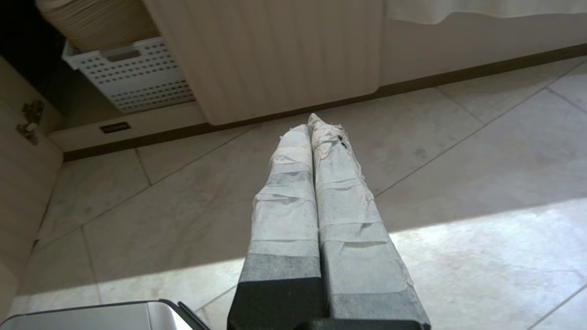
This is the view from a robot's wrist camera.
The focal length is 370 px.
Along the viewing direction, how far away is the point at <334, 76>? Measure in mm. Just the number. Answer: 818
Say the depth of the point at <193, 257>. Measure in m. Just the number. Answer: 0.783
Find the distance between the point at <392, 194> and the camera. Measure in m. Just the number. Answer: 0.784
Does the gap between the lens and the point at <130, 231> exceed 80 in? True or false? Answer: False
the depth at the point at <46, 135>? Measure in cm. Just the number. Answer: 87.3
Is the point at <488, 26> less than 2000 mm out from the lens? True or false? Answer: True
